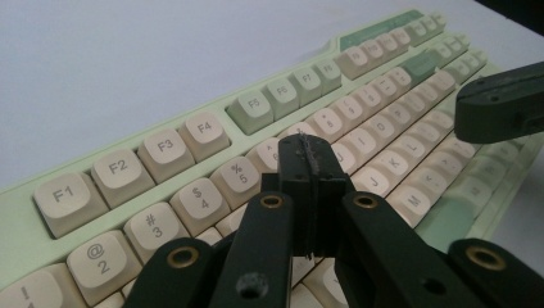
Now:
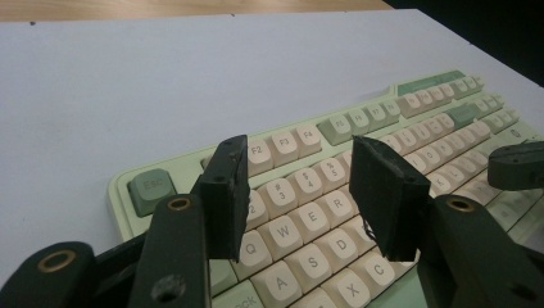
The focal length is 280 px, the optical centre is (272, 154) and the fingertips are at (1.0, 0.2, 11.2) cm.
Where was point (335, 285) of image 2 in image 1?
out of view
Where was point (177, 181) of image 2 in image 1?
out of view
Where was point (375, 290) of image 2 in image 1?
out of view
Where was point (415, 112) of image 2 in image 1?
[361, 70]
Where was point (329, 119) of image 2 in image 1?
[237, 100]
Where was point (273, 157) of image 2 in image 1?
[151, 169]
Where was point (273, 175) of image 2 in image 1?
[156, 194]
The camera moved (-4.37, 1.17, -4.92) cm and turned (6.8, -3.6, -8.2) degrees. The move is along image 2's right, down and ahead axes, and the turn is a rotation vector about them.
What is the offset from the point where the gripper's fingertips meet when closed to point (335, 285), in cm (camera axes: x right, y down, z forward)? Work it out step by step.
Same point in image 1: out of view, so can't triangulate
Depth by eye ≈ 12.6 cm
Right of the camera = (x - centre x) * depth / focal length = (335 - 272) * 12.6 / 280 = 2.8 cm
Down from the camera = (y - centre y) * depth / focal length = (285 - 154) * 12.6 / 280 = 5.9 cm
Offset = (right, down, depth) - fingertips = (2.8, 5.9, 12.6) - (1.0, 0.2, 11.2) = (1.8, 5.7, 1.4) cm
Would the fingertips close on that exact spot? no
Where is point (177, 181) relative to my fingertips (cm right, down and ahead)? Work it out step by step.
Same point in image 1: out of view, so can't triangulate
Depth by eye ≈ 14.3 cm
Right of the camera = (x - centre x) * depth / focal length = (177 - 272) * 14.3 / 280 = -4.9 cm
Down from the camera = (y - centre y) * depth / focal length = (181 - 154) * 14.3 / 280 = 1.4 cm
Offset = (right, down, depth) - fingertips = (-4.9, 1.4, 14.3) - (1.0, 0.2, 11.2) = (-5.9, 1.2, 3.1) cm
Would the fingertips close on that exact spot? no
